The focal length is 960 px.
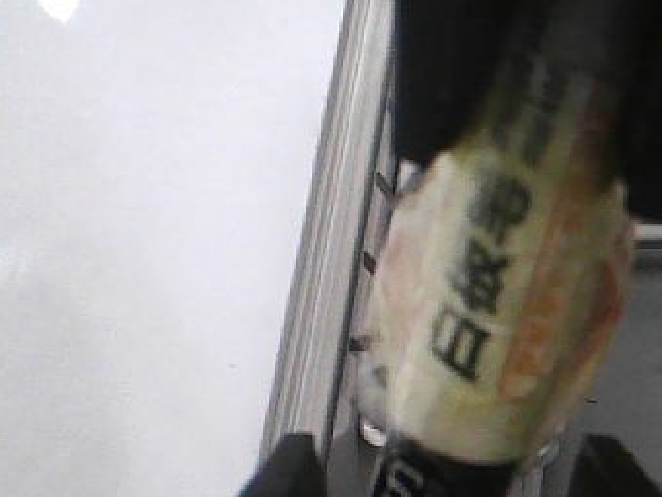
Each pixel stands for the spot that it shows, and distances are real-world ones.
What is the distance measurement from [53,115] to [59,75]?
0.48 inches

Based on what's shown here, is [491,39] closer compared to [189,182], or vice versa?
[491,39]

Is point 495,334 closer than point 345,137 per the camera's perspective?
Yes

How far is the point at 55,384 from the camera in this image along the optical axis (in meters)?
0.253

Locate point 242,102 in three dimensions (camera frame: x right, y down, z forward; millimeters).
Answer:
(-27, -44, 296)

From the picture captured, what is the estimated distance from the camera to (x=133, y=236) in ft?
0.888

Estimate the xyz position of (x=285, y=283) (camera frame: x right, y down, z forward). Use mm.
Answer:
(-13, 10, 289)

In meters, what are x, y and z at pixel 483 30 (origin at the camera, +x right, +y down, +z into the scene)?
(0.013, -0.018, 0.078)

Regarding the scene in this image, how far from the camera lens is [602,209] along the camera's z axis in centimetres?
8.6

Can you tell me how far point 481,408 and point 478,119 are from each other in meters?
0.029

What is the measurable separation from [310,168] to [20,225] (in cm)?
8.6

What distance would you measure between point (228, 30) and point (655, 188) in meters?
0.234

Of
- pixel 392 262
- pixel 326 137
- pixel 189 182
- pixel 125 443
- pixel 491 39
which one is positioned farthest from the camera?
pixel 326 137

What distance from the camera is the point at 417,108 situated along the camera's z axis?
0.085 m

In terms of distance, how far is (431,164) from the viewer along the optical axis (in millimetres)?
91

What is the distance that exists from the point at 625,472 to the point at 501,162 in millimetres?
38

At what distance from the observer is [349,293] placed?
295 millimetres

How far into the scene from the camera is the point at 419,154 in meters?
0.089

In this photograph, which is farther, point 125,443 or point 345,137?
point 345,137

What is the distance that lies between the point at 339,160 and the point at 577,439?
85.0 cm

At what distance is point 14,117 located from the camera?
0.867 feet

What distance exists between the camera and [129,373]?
26.2cm

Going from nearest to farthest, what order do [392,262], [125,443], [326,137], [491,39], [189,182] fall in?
[491,39] → [392,262] → [125,443] → [189,182] → [326,137]
